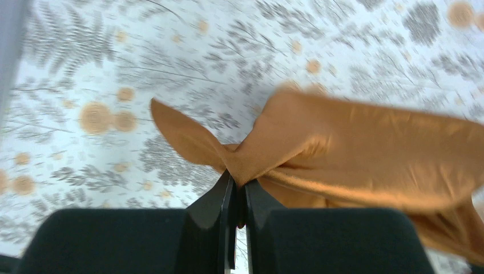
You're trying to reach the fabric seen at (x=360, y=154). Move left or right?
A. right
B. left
A
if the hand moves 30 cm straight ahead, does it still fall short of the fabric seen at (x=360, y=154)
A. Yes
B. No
B
